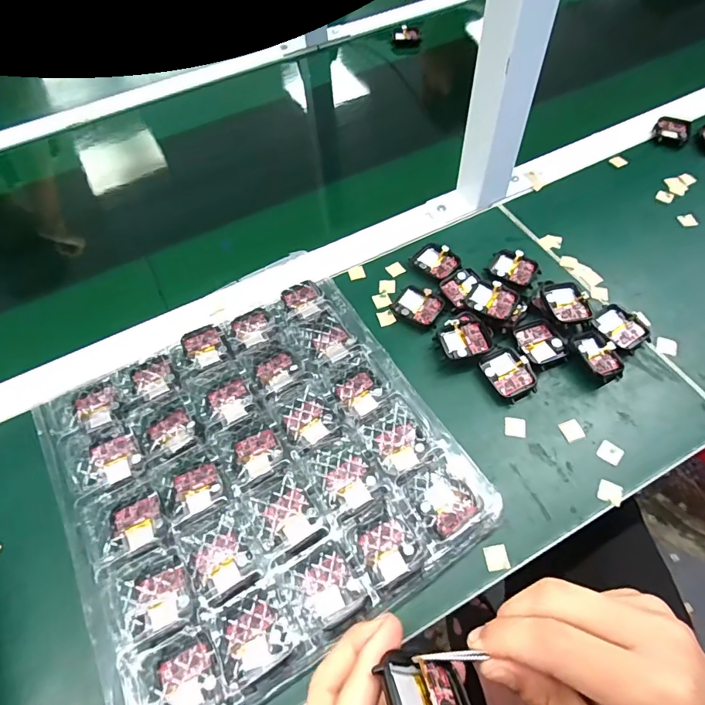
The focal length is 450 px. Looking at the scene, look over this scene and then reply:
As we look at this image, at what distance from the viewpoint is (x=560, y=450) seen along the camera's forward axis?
349 millimetres

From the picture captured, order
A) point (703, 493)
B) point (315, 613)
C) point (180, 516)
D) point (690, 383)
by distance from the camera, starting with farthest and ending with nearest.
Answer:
point (703, 493) > point (690, 383) > point (180, 516) > point (315, 613)

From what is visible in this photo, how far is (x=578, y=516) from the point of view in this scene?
32.4 cm

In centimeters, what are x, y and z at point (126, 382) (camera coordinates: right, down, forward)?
(-19.3, 2.5, 38.3)

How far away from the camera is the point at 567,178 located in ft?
1.65

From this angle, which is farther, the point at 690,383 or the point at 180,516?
the point at 690,383

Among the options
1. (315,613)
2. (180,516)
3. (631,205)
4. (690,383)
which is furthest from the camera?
(631,205)

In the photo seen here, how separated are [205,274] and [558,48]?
1.73 meters

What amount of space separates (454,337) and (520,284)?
95mm

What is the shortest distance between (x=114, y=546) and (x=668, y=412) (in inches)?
16.98

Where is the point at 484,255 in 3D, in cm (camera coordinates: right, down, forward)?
(13.2, -9.7, 44.8)

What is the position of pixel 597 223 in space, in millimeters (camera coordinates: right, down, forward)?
(264, -140, 485)

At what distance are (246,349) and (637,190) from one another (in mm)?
458

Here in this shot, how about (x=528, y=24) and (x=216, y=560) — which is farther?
(x=528, y=24)

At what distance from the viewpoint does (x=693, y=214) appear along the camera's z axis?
18.46 inches

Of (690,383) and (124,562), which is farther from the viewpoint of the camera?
(690,383)

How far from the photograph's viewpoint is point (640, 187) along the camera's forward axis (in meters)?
0.50

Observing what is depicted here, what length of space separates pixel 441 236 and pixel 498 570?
30.7cm

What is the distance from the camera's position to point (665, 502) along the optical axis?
1.04 meters

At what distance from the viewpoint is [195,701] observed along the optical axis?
27.3 centimetres

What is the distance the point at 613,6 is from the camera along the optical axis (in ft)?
5.23

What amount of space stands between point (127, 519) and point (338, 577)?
160mm

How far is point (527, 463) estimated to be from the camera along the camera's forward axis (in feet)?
1.14
